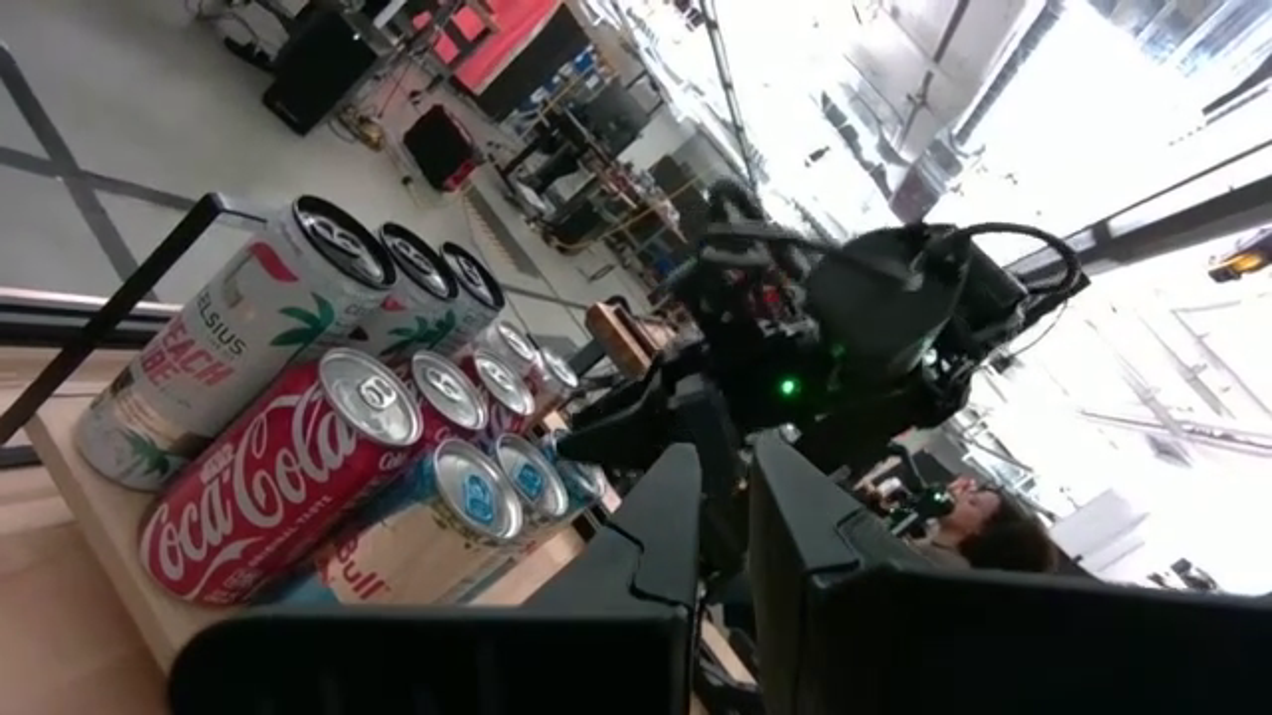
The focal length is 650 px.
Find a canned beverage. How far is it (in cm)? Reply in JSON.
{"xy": [315, 447], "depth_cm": 26.3}
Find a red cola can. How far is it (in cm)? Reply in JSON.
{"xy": [505, 390], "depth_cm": 40.9}
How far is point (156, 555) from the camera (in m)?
0.28
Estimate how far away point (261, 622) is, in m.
0.04
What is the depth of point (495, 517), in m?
0.28
